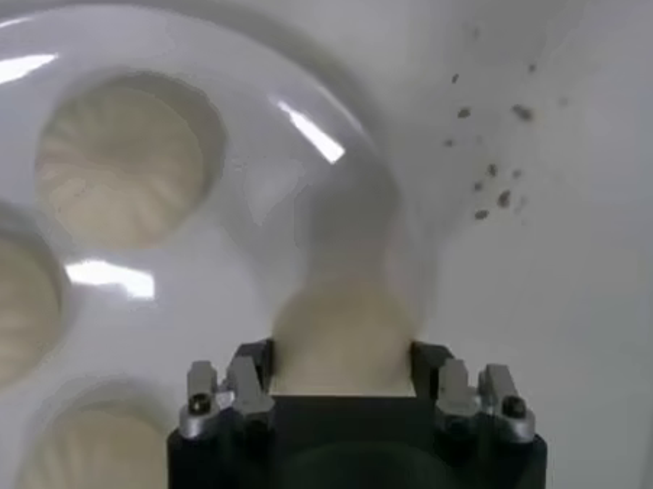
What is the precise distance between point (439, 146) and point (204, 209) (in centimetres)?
14.8

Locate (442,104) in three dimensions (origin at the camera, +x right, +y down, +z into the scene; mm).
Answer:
(72, -86, 293)

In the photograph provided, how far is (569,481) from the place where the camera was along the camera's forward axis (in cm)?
34.2

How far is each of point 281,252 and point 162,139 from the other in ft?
0.30

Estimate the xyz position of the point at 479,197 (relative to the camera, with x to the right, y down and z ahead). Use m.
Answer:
(0.098, -0.030, 0.305)

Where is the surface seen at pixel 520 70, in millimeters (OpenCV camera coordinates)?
(124, -111, 303)

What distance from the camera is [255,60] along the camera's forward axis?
0.818 ft

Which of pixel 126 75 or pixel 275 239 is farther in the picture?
pixel 275 239

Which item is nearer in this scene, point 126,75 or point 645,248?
point 126,75

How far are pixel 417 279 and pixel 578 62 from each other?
0.18 metres

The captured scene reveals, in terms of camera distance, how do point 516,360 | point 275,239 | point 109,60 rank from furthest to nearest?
point 516,360 → point 275,239 → point 109,60

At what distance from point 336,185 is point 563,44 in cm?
18.1

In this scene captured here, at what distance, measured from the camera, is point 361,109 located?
28.2 centimetres

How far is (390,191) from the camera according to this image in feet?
0.93

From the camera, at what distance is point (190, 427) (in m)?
0.14

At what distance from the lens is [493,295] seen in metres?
0.31

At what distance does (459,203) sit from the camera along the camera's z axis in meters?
0.30

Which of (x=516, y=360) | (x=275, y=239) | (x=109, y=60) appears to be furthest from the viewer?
(x=516, y=360)

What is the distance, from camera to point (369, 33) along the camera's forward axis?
0.28m

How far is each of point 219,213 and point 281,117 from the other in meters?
0.06

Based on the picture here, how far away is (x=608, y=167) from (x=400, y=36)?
0.555 feet

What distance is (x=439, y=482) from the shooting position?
0.13m
